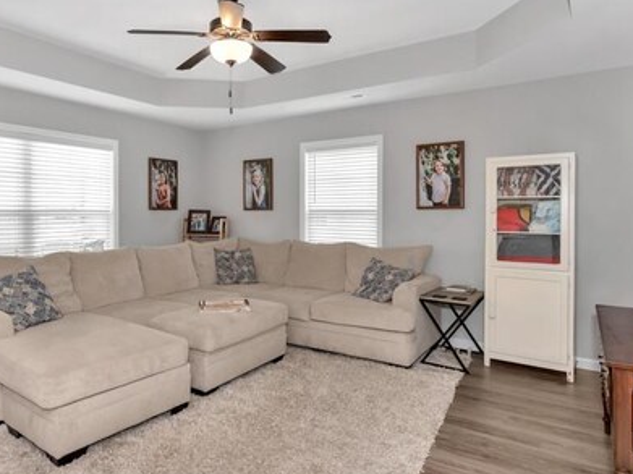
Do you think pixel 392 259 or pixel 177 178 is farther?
pixel 177 178

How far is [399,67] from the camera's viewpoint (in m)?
4.13

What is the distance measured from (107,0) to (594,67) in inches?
147

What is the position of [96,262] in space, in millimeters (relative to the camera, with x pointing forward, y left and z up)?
(3786, 1934, -227)

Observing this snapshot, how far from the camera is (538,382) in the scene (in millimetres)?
3780

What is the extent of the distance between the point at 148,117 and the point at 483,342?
14.3 feet

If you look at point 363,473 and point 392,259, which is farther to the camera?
point 392,259

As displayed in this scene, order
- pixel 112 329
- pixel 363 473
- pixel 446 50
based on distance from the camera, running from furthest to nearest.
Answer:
1. pixel 446 50
2. pixel 112 329
3. pixel 363 473

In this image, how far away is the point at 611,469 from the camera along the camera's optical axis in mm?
2516

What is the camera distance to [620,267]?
3964 mm

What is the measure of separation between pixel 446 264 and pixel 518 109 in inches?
61.9

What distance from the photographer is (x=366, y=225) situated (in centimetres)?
517

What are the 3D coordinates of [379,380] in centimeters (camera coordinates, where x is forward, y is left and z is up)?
(361, -47, -112)

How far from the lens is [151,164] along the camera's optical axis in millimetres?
5408

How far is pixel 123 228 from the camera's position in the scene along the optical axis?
5102 millimetres

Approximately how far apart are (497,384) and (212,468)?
7.82ft

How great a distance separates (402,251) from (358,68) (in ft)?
5.90

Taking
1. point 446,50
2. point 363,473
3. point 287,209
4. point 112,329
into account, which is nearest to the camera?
point 363,473

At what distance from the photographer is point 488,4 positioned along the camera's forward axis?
130 inches

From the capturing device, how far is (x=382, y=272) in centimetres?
433

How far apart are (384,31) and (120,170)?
321cm

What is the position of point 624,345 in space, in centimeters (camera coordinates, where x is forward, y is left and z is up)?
(219, -135, -48)
